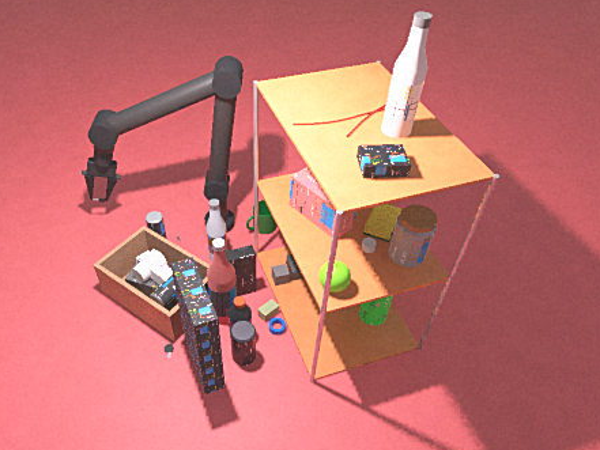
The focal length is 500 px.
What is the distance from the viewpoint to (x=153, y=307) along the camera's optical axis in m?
1.292

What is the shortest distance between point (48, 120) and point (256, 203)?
1.215m

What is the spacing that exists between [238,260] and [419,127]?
1.926ft

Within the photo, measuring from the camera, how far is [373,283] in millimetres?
1149

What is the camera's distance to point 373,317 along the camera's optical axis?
1.388 m

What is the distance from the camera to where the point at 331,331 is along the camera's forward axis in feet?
4.589

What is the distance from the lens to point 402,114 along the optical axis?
1.008 meters

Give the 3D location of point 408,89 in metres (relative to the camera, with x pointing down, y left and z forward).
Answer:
(-0.253, -0.202, 0.970)

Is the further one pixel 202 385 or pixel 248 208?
pixel 248 208

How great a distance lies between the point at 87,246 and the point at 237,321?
63.6 centimetres

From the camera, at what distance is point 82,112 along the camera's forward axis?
84.27 inches

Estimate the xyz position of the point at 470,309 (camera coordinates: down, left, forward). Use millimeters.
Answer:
(249, -496, 1498)

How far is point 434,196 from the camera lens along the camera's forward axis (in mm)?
1859

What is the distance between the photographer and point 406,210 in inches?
44.88

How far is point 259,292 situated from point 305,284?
0.469ft

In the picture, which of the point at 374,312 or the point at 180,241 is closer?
the point at 374,312
